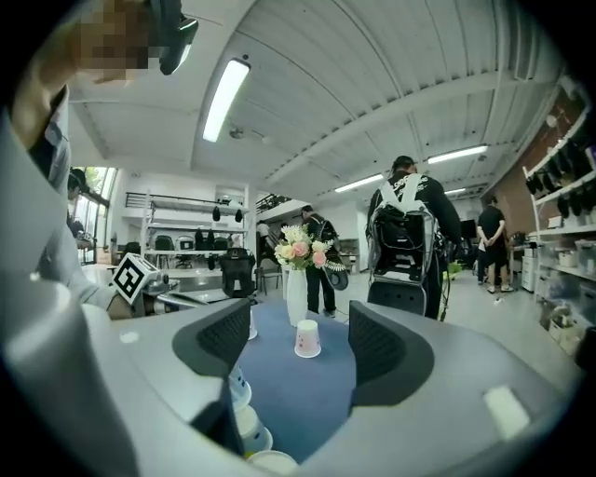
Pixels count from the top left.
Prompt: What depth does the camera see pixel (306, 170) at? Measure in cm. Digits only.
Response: 325

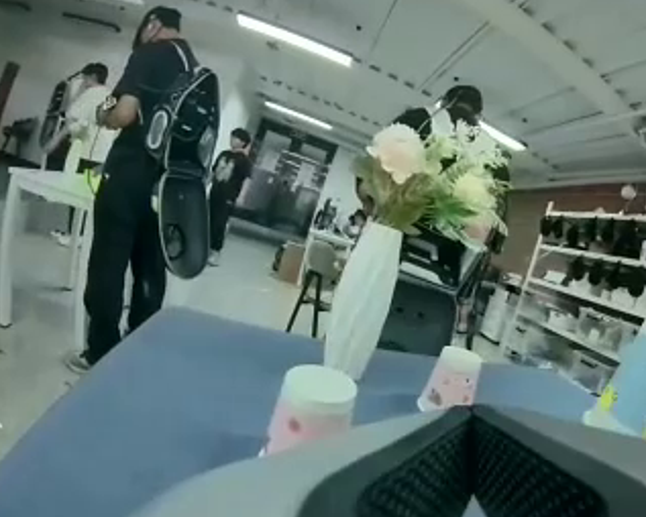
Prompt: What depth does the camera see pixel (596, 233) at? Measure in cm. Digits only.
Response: 214

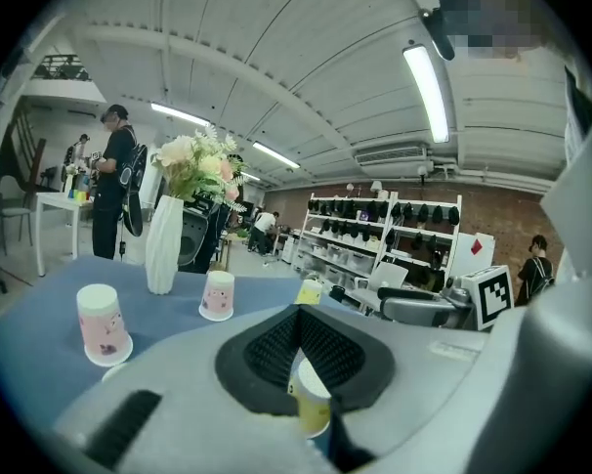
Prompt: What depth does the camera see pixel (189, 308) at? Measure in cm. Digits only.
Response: 25

